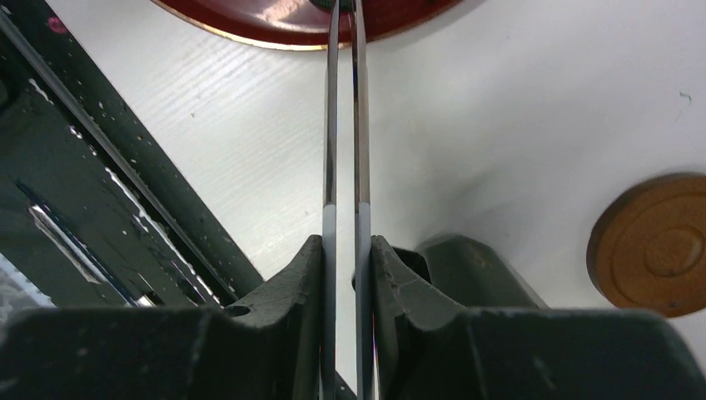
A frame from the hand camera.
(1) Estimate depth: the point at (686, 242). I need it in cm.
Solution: 24.7 centimeters
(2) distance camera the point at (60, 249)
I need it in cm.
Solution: 26.6 centimeters
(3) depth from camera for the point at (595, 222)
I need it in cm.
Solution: 25.3 centimeters
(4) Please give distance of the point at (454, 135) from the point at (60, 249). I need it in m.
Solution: 0.297 meters
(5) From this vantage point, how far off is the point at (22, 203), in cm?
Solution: 25.5 centimeters
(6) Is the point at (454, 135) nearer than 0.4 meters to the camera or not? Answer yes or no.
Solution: yes
